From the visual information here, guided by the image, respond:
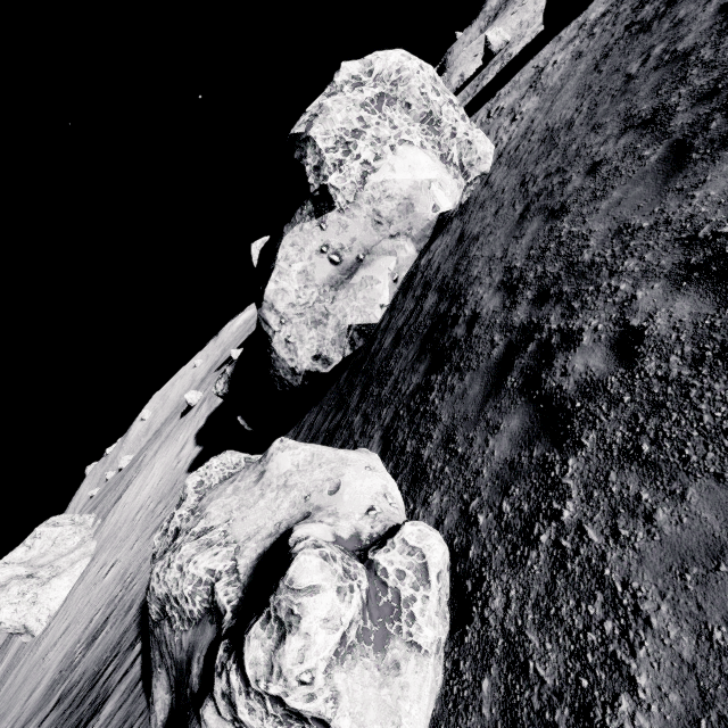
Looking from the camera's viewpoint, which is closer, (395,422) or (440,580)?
(440,580)

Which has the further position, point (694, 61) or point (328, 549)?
point (694, 61)

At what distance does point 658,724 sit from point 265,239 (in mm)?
37251

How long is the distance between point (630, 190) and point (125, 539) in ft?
135

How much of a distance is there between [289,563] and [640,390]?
362 centimetres

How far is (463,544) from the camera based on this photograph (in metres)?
4.15

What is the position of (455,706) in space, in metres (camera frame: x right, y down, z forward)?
(0.77, 2.87, 3.04)

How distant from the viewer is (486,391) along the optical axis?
5.80 meters

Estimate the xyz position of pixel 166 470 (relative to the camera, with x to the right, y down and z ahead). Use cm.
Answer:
(-2035, 1097, 3753)

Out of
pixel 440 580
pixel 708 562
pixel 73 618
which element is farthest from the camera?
pixel 73 618

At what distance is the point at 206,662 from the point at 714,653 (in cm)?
426

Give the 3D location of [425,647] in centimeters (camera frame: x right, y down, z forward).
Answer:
(51, 235, 302)

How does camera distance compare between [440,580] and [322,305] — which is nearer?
[440,580]

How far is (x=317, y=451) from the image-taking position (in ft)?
19.6

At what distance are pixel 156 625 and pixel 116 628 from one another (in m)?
21.2

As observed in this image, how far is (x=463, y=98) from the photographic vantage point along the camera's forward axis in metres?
33.6

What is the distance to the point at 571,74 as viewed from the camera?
15.1 metres

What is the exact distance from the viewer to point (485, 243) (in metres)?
10.7

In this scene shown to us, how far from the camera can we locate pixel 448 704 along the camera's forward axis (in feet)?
10.2

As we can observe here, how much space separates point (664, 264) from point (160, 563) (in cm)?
753

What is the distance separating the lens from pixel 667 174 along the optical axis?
5469 millimetres

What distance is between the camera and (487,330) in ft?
23.6

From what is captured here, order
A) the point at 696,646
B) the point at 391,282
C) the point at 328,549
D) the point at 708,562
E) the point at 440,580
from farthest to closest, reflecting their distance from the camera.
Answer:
the point at 391,282 > the point at 440,580 > the point at 328,549 > the point at 708,562 > the point at 696,646
